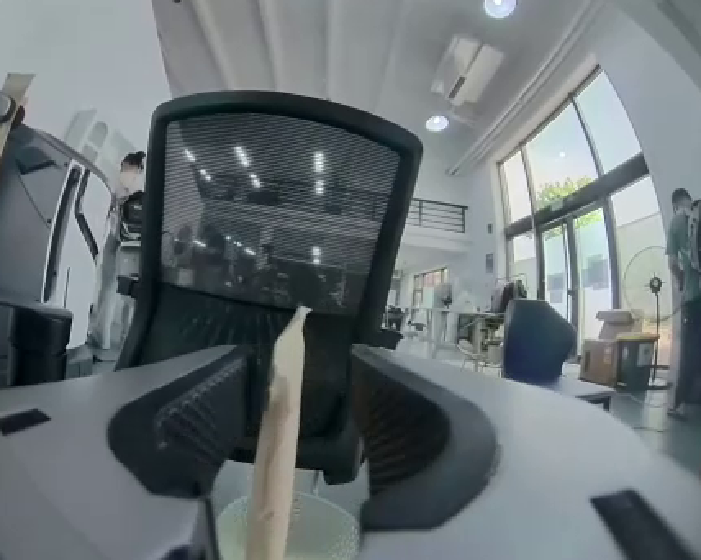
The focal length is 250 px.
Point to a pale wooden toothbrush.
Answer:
[272,464]

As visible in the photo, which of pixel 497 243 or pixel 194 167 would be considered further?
pixel 497 243

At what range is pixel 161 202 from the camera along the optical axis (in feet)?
1.137

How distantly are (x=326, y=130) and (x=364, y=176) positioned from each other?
3.73 inches

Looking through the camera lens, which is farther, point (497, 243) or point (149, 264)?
point (497, 243)

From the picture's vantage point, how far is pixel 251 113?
30.0cm

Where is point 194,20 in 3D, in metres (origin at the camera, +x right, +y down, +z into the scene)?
(-3.158, -5.487, 2.751)

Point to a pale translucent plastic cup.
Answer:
(300, 554)

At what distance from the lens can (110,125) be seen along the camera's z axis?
1332 mm

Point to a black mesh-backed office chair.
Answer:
[285, 216]

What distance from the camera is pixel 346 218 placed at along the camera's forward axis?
1.304 ft

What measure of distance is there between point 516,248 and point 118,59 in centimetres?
727.4

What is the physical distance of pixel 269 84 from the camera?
16.449 ft

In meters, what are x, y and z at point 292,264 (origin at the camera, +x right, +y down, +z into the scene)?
(-0.097, -0.025, 0.408)

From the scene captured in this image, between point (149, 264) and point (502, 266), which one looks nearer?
point (149, 264)

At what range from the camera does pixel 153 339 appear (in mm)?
388

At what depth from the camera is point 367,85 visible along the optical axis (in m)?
4.953

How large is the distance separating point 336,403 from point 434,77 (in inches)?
242.99

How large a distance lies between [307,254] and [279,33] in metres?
6.342

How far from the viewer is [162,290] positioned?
0.398m
